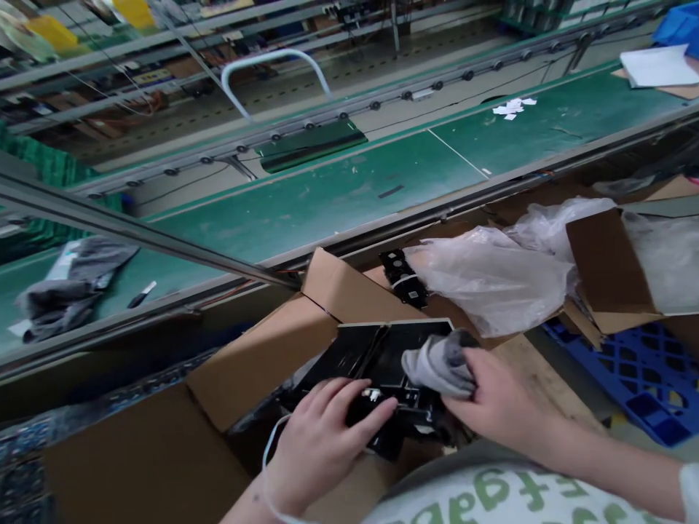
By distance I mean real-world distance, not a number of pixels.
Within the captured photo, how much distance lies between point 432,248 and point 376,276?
0.732 ft

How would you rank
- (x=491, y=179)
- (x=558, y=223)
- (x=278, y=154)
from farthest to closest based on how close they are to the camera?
(x=278, y=154) → (x=558, y=223) → (x=491, y=179)

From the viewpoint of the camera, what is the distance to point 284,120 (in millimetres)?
1097

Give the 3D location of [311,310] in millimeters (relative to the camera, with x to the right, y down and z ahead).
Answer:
(-116, 211, 813)

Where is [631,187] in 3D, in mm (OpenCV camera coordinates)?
(1307, -467, 818)

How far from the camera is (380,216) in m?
0.699

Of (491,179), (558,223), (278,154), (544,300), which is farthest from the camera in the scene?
(278,154)

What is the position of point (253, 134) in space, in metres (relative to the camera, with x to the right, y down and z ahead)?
(-0.401, -0.738, 1.129)

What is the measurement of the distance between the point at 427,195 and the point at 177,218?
85.9 cm

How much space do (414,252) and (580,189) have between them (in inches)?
45.10

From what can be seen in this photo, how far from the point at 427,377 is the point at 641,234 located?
0.836 meters

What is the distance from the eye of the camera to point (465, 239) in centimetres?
72.0

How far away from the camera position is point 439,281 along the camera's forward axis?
58.5 centimetres

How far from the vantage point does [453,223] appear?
817 mm

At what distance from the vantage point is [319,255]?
72.9 centimetres

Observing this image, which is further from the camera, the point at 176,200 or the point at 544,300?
the point at 176,200

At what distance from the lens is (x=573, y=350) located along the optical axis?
2.786 feet

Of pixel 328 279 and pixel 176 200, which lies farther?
pixel 176 200

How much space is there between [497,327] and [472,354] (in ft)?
1.590

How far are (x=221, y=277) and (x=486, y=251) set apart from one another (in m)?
0.805

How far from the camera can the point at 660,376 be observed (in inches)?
29.49

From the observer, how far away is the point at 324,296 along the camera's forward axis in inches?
30.30

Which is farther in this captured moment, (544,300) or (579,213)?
(579,213)
